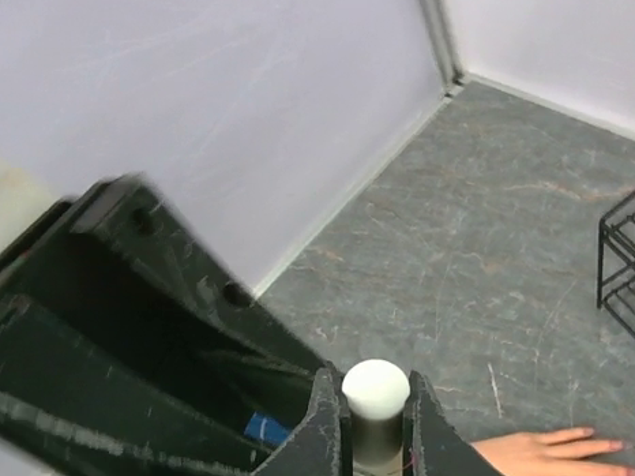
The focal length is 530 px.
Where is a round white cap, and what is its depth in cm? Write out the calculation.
Location: (375, 388)
Edge pixels: (361, 417), (388, 362)
Size in pixels = √((388 − 361)² + (417 − 362)²) = 61 px
Actual size ≈ 1.4 cm
Depth = focal length × actual size / size in pixels = 530 × 1.4 / 61 = 12.2 cm
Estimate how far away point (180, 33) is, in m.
0.613
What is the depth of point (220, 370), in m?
0.181
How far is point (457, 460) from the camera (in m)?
0.087
